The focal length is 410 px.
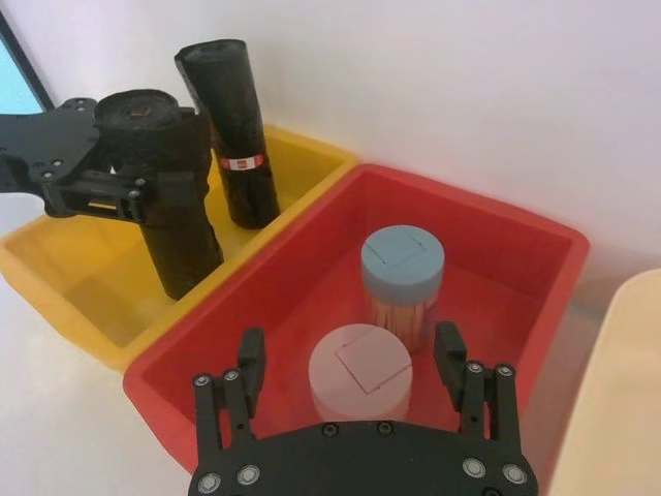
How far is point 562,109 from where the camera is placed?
0.235 metres

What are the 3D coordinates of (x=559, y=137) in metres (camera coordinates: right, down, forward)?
(0.139, -0.067, 0.246)

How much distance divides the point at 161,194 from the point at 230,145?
0.413 ft

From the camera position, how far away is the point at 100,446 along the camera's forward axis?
0.864 feet

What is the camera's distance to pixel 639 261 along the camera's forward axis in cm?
25.9

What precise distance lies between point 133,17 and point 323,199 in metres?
0.301

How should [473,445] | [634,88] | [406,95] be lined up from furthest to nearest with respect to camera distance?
[406,95] → [634,88] → [473,445]

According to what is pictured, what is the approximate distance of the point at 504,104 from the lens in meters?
0.254

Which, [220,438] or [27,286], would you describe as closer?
[220,438]

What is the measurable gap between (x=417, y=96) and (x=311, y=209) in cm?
11.2

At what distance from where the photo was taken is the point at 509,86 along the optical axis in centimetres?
24.5

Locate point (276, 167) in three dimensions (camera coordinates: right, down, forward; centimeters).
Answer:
(-5.6, -8.0, 40.7)

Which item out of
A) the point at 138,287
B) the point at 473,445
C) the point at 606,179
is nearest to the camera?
the point at 473,445

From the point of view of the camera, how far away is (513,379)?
146 millimetres

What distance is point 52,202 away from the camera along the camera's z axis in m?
0.193

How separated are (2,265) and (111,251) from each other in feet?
0.296

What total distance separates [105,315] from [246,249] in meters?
0.146

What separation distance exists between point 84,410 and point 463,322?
10.87 inches

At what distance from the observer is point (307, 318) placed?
315 mm

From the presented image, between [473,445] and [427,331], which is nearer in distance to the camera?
[473,445]

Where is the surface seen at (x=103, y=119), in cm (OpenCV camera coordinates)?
(-11.8, -6.6, 20.8)

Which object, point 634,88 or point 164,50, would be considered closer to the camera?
point 634,88

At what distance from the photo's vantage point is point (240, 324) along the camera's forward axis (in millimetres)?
269
